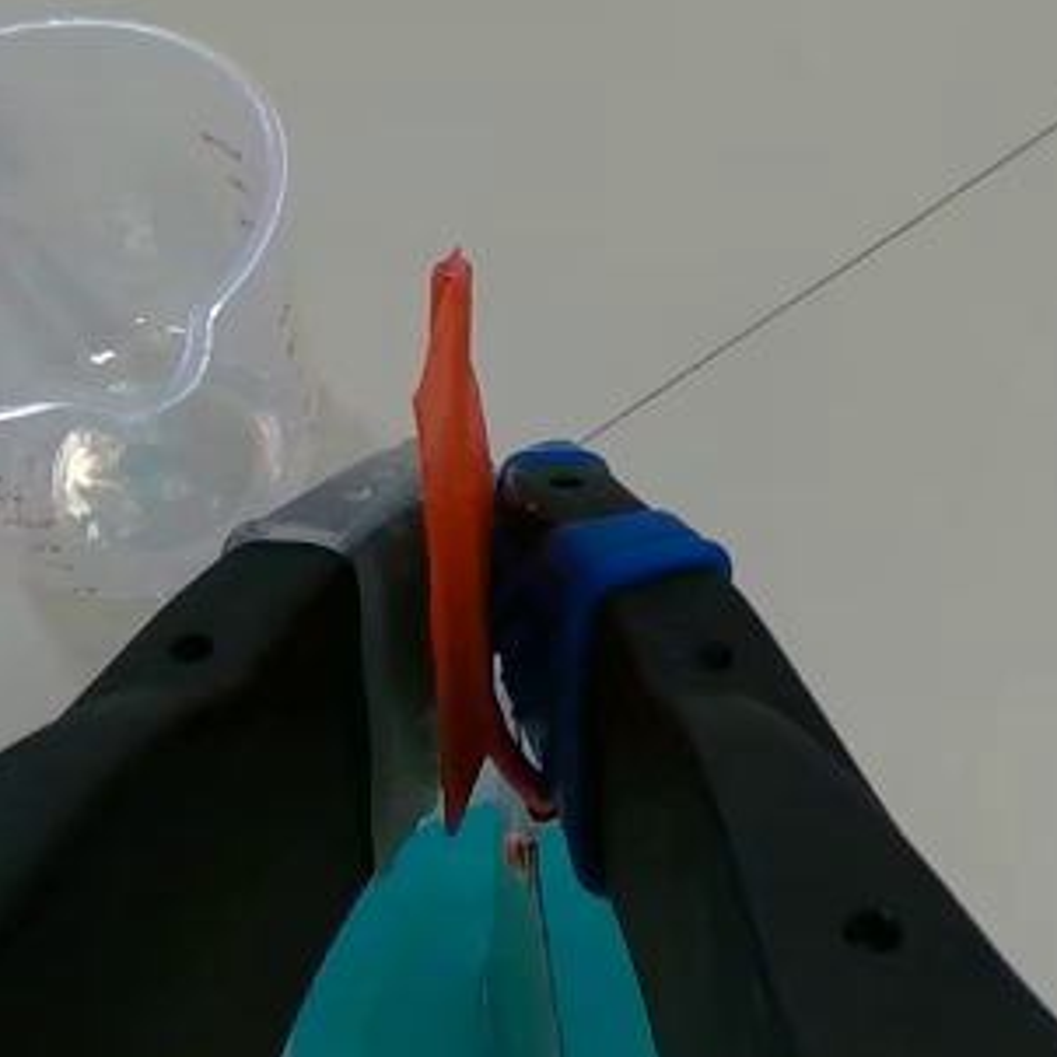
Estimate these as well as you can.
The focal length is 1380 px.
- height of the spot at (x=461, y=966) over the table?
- 1.8 centimetres
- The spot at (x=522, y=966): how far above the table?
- 1.9 centimetres
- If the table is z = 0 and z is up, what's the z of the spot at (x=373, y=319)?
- 0.0 centimetres
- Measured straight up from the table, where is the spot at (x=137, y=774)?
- 19.8 centimetres
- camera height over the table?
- 27.3 centimetres
